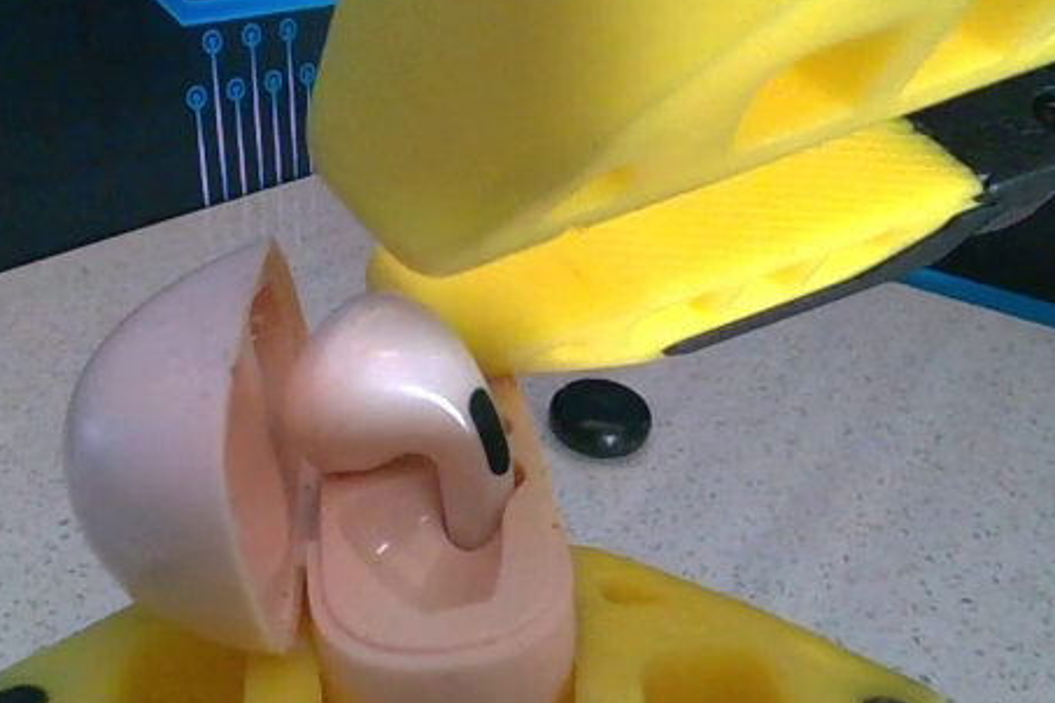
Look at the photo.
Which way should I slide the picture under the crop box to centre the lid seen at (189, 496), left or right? right
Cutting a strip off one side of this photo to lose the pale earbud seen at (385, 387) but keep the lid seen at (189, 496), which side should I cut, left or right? right
